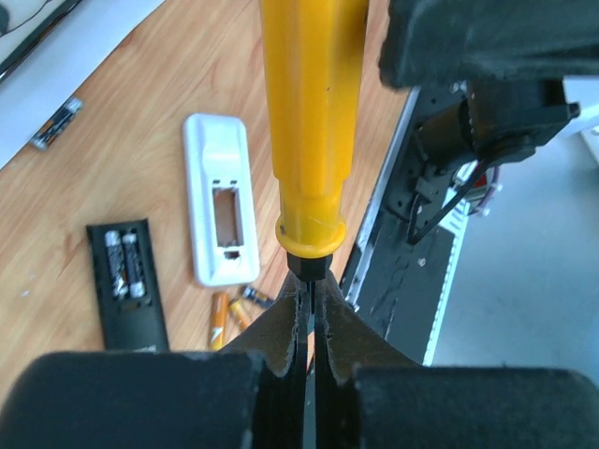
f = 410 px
Q1. Find a screwdriver. Give the pixel, then the depth in millimeters.
A1. (314,123), 78 millimeters

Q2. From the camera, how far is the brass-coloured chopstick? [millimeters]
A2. I don't see a brass-coloured chopstick.

Q3. Please report the distance between the lens and the spot at pixel (262,188). [millimeters]
A3. approx. 347 millimeters

